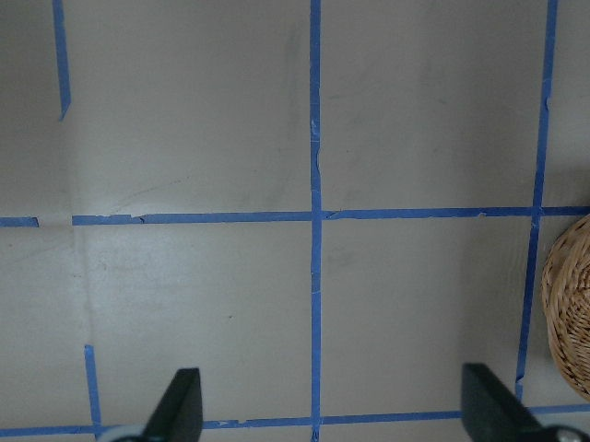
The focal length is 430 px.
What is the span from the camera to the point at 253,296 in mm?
459

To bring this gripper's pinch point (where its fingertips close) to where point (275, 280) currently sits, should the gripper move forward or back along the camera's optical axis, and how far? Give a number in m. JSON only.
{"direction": "forward", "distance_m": 0.297}

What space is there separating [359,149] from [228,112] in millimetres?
137

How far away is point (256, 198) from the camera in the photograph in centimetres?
43.9

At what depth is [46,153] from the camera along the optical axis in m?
0.42

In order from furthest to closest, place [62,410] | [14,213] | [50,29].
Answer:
[62,410]
[14,213]
[50,29]

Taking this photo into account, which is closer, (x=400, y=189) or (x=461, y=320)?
(x=400, y=189)

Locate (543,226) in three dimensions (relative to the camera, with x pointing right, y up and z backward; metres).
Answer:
(0.266, -0.006, -0.461)

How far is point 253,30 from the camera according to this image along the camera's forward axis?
409 mm

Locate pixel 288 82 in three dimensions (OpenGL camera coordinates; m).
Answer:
(-0.009, 0.136, -0.420)

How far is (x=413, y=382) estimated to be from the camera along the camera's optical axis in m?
0.49

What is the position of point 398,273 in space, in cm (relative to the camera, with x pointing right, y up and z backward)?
(11.0, -5.6, -46.2)

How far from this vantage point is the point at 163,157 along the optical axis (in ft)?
1.40

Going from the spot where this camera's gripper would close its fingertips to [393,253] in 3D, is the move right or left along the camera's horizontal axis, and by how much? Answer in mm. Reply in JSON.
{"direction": "right", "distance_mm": 91}

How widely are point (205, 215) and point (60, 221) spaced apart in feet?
0.48

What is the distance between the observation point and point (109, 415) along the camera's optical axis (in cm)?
47.6

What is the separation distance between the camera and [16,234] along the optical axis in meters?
0.43

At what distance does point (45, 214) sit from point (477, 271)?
455 millimetres

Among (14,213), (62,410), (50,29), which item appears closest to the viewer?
(50,29)

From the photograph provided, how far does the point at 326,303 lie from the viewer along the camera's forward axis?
465mm

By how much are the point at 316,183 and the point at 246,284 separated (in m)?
0.13

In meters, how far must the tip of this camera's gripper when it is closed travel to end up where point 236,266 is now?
0.30

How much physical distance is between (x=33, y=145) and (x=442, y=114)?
16.00 inches

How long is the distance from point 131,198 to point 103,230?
45 millimetres

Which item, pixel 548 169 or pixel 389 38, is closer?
pixel 389 38

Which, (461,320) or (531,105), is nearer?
(531,105)

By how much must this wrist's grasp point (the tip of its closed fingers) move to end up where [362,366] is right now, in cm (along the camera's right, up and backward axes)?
(6.2, -10.6, -32.1)
